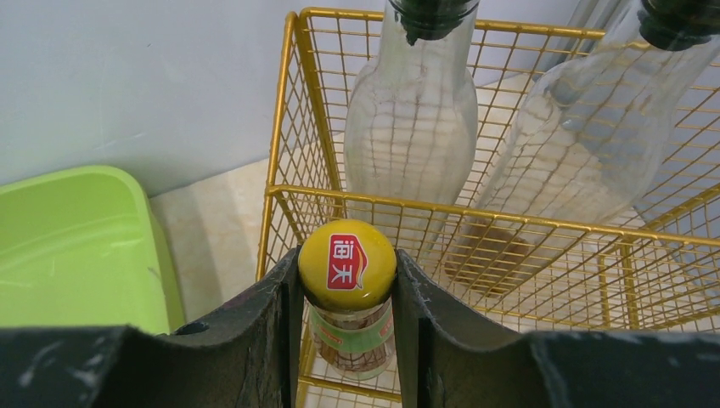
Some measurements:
Pick the nearer of the spot at pixel (38, 299) and the spot at pixel (679, 208).

the spot at pixel (679, 208)

Which sits closer to the camera, the spot at pixel (17, 168) or the spot at pixel (351, 260), in this frame?

the spot at pixel (351, 260)

What is the distance between the camera and the spot at pixel (17, 283)?

14.3 inches

